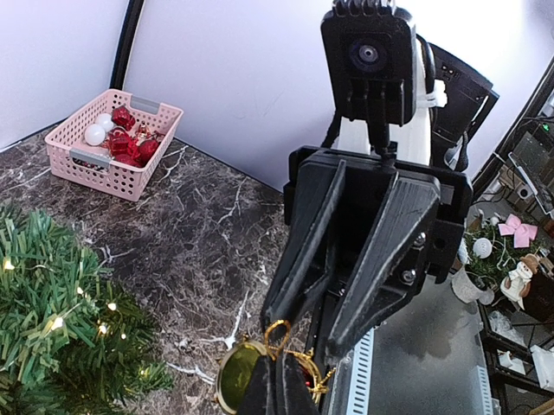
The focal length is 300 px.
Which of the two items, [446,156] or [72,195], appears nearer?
[446,156]

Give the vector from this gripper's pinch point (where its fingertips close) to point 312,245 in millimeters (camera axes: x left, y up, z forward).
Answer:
(-13, 41, 17)

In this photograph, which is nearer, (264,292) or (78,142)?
(264,292)

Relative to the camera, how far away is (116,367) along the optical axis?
0.429 ft

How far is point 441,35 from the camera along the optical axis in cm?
49.6

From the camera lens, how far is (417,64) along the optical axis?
4.31 inches

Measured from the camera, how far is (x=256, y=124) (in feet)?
2.41

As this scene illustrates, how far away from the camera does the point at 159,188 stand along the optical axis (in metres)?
0.56

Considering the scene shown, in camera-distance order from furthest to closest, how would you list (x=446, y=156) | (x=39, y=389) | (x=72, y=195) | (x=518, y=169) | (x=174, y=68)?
(x=174, y=68) → (x=518, y=169) → (x=72, y=195) → (x=446, y=156) → (x=39, y=389)

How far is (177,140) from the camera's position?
722 millimetres

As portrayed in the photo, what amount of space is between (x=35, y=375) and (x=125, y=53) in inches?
33.68

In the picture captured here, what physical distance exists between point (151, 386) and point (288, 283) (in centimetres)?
19.3

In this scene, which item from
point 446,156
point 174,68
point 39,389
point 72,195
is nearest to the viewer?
point 39,389

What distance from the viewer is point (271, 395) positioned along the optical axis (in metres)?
0.07

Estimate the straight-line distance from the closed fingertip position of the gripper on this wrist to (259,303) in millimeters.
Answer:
380

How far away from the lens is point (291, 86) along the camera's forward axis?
661 millimetres

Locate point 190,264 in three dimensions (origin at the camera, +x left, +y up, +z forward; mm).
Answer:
(128, -90, 461)

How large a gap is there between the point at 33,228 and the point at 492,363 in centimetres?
89.0

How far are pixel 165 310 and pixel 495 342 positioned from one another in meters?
0.80

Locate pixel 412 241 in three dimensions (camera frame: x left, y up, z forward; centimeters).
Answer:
(-5.7, -1.3, 10.8)

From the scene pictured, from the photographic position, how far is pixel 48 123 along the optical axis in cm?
57.9

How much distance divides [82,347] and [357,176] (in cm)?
18.0

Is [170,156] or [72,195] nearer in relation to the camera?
[72,195]

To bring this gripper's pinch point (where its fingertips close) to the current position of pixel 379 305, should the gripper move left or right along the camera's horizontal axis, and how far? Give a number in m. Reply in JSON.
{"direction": "right", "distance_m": 0.047}

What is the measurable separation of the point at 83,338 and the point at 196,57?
73.1cm

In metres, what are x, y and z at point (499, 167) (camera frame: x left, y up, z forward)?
(-0.561, 0.101, 0.572)

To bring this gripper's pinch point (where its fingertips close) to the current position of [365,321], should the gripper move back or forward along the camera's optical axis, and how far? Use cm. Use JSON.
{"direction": "forward", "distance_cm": 1.9}
